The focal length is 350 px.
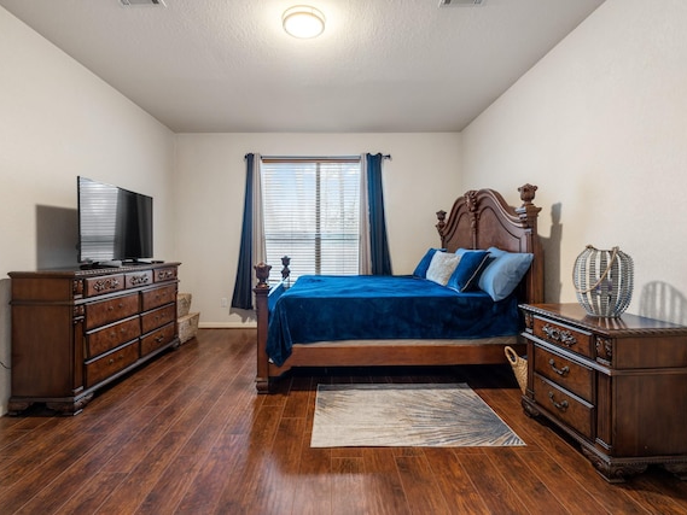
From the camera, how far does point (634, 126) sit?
2.11 metres

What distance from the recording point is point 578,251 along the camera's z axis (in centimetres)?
260

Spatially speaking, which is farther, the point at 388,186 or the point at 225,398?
the point at 388,186

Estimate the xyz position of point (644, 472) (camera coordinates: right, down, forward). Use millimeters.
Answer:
(1430, 1024, 1731)

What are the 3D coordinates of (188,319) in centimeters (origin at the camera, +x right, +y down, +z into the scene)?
(-182, 72, 413)

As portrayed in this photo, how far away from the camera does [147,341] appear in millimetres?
3207

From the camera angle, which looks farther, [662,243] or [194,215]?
[194,215]

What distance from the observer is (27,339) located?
2.28 metres

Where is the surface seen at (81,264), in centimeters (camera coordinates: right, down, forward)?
(-203, 5, 269)

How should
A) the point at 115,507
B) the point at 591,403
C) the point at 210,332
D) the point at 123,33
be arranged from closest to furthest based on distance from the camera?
the point at 115,507 < the point at 591,403 < the point at 123,33 < the point at 210,332

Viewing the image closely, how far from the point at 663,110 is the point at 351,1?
1.86 m

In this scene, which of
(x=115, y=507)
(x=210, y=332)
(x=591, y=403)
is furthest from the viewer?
(x=210, y=332)

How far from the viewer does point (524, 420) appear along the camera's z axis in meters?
2.28

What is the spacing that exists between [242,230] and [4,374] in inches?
113

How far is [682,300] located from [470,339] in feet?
4.07

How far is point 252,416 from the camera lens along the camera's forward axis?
2.30m

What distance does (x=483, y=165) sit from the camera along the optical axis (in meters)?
4.25

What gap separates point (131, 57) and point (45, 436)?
9.19 feet

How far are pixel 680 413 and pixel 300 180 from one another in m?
4.22

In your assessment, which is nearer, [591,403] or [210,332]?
[591,403]

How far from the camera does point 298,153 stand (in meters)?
4.80

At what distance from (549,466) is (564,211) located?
183cm

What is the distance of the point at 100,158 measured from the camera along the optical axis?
10.7ft
